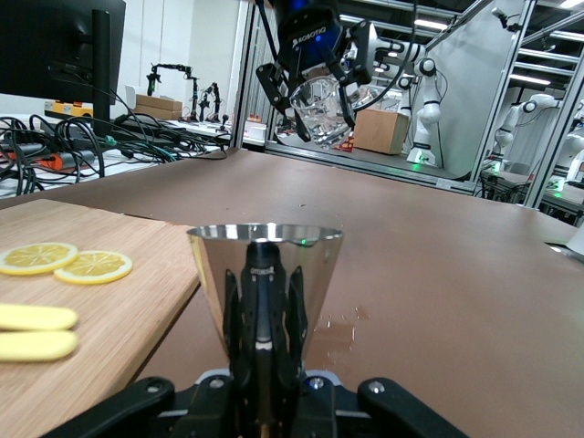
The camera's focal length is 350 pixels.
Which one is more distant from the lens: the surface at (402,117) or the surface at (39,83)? The surface at (402,117)
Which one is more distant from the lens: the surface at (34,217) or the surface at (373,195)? The surface at (373,195)
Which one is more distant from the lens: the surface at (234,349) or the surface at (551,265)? The surface at (551,265)
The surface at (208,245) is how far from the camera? 0.105 m
